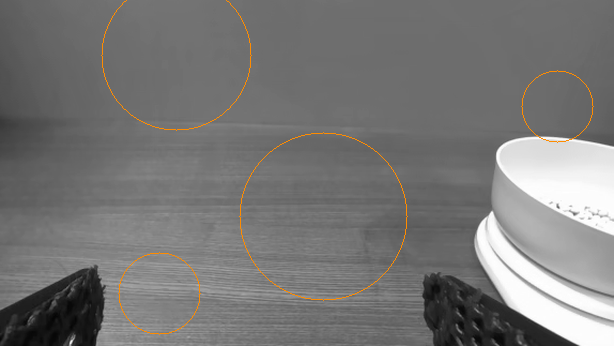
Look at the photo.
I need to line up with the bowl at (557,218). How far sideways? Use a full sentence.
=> The left/right displacement of the bowl at (557,218) relative to the tool tip is 199 millimetres right.
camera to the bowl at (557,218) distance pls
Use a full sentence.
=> The depth of the bowl at (557,218) is 240 millimetres.
